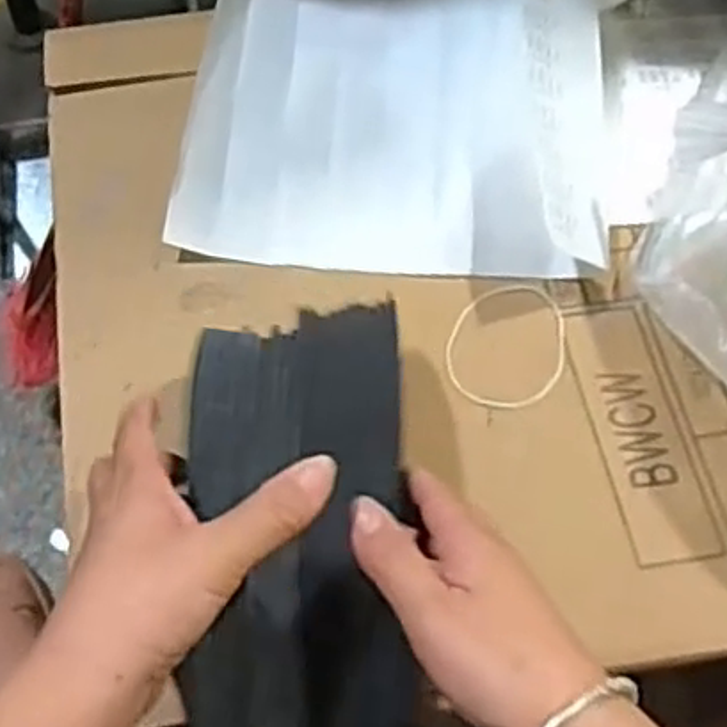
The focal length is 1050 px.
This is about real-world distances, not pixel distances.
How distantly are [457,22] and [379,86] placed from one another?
0.217 ft

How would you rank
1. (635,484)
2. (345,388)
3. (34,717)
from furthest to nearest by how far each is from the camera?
(635,484) → (345,388) → (34,717)

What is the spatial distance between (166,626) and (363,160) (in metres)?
0.336

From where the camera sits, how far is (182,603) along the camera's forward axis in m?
0.365

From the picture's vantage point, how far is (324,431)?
473 mm

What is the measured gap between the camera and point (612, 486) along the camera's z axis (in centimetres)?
55.0

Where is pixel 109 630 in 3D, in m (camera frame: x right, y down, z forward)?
(-0.085, 0.088, 0.353)

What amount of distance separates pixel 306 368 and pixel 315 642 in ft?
0.388

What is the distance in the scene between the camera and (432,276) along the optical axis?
1.945ft

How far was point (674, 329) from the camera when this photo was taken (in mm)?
583

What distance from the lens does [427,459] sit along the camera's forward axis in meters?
0.548

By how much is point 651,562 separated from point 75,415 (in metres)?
0.294

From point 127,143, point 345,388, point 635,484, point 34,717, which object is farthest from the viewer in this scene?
point 127,143

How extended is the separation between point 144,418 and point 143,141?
9.06 inches

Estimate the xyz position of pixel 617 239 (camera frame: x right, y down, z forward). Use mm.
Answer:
(142, -71, 610)

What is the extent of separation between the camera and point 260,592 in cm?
45.2

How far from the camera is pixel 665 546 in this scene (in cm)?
53.8

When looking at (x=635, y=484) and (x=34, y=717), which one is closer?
(x=34, y=717)

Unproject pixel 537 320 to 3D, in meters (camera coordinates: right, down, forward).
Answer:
(0.093, -0.024, 0.583)

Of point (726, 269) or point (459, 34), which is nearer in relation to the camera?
point (726, 269)

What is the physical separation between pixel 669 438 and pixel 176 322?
0.860 ft

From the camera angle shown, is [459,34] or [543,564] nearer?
[543,564]

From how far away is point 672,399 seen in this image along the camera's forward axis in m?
0.570
